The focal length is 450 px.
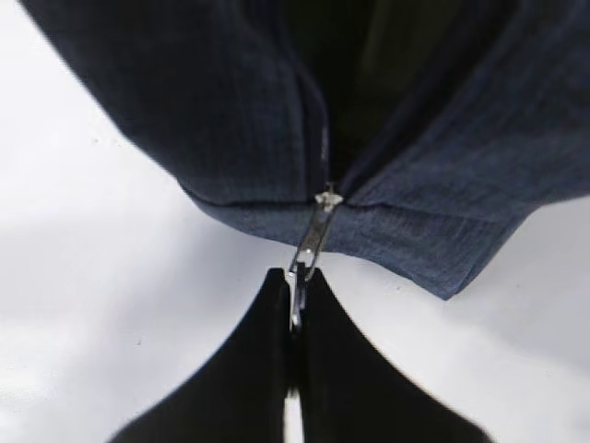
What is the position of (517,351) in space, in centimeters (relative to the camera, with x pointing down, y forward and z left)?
(6.3, 19.7, -9.5)

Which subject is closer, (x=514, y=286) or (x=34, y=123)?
(x=514, y=286)

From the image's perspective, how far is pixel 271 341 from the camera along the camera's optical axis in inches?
3.25

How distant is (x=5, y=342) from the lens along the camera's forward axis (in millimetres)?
249

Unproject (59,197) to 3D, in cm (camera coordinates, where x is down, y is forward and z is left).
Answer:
(-0.4, 26.5, 13.8)

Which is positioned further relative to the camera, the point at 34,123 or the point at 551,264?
the point at 34,123

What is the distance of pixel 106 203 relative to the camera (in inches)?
10.17

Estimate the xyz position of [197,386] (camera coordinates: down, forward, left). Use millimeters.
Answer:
(27, 69, 15)

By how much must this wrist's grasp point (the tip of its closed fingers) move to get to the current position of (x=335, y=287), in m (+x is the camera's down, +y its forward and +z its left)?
(0.015, 0.101, -0.020)

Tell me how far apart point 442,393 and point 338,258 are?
0.075 meters

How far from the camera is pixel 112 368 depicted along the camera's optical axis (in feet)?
0.764

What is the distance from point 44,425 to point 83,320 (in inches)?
2.13

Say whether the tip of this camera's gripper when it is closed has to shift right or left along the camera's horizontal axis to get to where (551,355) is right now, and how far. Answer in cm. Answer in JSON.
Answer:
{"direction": "right", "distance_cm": 11.0}

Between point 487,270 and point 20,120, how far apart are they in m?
0.283

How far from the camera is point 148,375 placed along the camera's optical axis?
228mm

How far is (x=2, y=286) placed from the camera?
258 mm

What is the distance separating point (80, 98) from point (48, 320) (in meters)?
0.132

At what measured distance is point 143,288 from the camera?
0.241 metres

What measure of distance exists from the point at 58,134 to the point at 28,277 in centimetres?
8.6

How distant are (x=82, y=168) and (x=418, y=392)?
25.1 cm

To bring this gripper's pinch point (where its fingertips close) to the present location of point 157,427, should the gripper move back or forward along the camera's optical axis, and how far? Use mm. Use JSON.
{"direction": "back", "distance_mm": 63}

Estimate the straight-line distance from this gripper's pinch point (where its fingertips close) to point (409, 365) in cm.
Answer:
11.0

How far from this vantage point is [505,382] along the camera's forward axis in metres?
0.195

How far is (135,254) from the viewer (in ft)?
0.812
